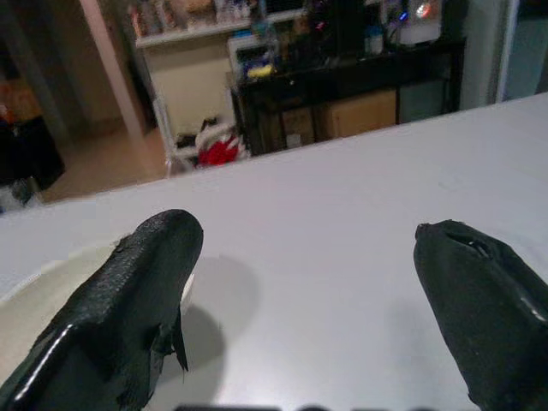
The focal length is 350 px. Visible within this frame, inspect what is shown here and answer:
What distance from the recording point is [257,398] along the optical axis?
0.242 metres

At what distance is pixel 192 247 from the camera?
0.095 metres

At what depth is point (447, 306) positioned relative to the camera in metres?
0.084

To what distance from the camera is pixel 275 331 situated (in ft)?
0.953

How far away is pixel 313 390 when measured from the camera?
0.240 meters

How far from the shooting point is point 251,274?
36.0 cm

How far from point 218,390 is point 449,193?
350mm

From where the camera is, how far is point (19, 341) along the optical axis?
25.4cm

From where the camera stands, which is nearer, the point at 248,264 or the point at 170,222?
the point at 170,222

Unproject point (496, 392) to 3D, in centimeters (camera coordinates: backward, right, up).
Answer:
(-6.8, 4.3, -3.7)

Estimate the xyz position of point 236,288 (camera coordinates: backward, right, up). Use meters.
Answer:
(-0.345, -0.040, -0.083)

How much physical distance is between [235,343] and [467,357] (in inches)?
9.32

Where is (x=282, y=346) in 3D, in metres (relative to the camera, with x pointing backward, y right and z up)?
(-0.277, 0.004, -0.112)

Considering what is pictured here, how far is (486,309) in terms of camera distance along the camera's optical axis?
0.071 metres

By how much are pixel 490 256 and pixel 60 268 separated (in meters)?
0.328

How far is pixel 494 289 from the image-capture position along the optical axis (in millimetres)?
69

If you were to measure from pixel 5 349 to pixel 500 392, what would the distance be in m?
0.305

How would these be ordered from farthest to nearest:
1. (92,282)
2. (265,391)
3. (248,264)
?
(248,264)
(265,391)
(92,282)

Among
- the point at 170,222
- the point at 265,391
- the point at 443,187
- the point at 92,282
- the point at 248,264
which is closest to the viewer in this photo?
the point at 92,282

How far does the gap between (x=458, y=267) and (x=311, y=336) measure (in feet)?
0.729

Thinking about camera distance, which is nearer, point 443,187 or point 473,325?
point 473,325

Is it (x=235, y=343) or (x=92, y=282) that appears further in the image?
(x=235, y=343)
